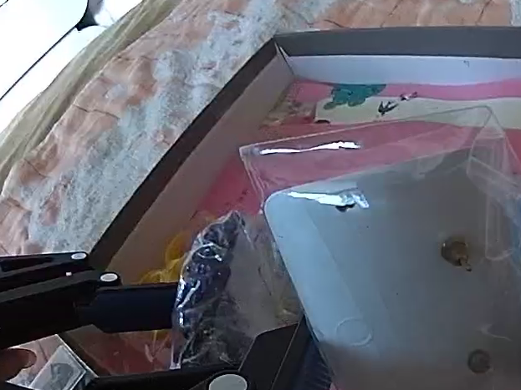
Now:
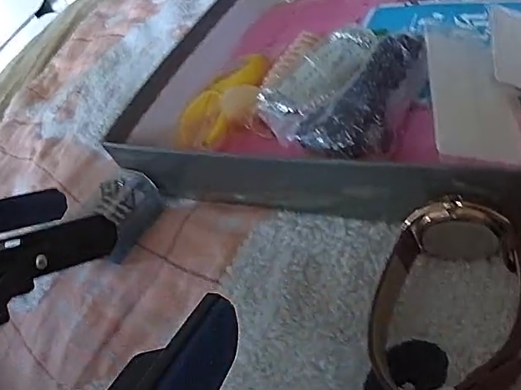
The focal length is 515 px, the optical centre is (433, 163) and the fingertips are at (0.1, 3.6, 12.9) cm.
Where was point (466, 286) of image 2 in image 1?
out of view
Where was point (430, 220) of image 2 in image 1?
out of view
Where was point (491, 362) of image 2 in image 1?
out of view
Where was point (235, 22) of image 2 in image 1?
[215, 145]
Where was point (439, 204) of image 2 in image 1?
out of view
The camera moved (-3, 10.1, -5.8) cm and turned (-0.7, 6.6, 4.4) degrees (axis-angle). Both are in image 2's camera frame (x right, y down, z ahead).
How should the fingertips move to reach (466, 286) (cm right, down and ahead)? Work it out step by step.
Match in image 1: out of view, so can't triangulate
Depth ~ 17.2 cm
Right of the camera = (x - centre x) * depth / focal length = (466 - 433) * 17.2 / 515 = 1.1 cm
Down from the camera = (y - centre y) * depth / focal length = (286 - 163) * 17.2 / 515 = 4.1 cm
From the fingertips = (right, down, depth) - fingertips = (1.1, 4.1, 17.2) - (0.1, 3.6, 12.9) = (1.0, 0.5, 4.3) cm
Would closing now pinch that exact spot? no
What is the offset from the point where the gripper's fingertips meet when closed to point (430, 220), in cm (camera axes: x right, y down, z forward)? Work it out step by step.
Match in image 1: out of view, so can't triangulate
Depth ~ 17.5 cm
Right of the camera = (x - centre x) * depth / focal length = (430 - 433) * 17.5 / 515 = -0.1 cm
Down from the camera = (y - centre y) * depth / focal length = (220 - 163) * 17.5 / 515 = 1.9 cm
From the fingertips = (right, down, depth) - fingertips = (-0.1, 1.9, 17.5) - (0.1, 3.6, 12.9) = (-0.2, -1.7, 4.6) cm
Would closing now pinch that exact spot? no
